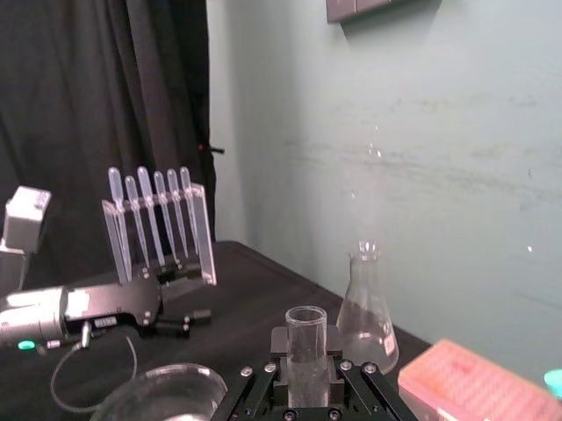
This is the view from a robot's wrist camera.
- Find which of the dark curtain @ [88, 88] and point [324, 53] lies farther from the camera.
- the dark curtain @ [88, 88]
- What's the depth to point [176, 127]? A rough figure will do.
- approx. 35 inches
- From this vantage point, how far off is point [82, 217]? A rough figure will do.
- approx. 44 inches
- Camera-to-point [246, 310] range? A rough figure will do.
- approx. 22 inches
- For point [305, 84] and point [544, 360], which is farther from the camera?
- point [305, 84]
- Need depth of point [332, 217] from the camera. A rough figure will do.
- approx. 38 inches
